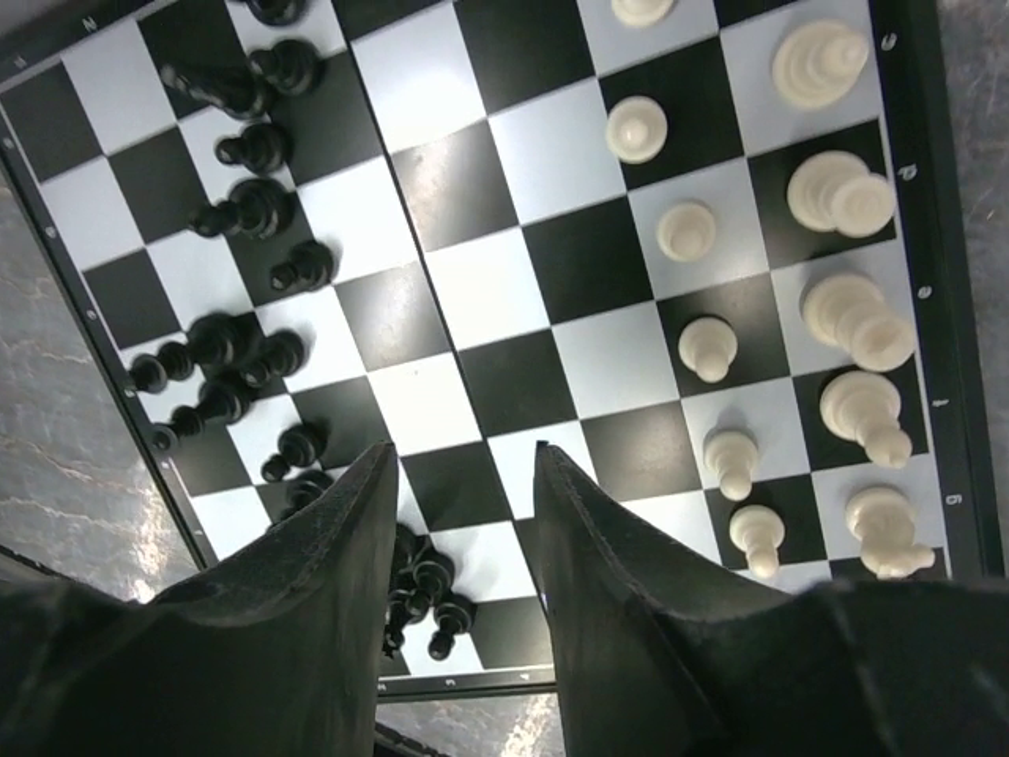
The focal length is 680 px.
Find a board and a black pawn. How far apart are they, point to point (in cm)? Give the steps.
Board: pixel (502, 314), depth ≈ 21.0 cm
Black pawn: pixel (256, 150), depth ≈ 20.2 cm
Gap across the image ≈ 8.8 cm
Depth gap = 21.0 - 20.2 = 0.8 cm
Straight-line distance = √(gap across the image² + depth gap²) = √(8.8² + 0.8²) = 8.8 cm
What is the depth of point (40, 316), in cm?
27.9
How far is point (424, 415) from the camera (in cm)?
22.9
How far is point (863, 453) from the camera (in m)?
0.197
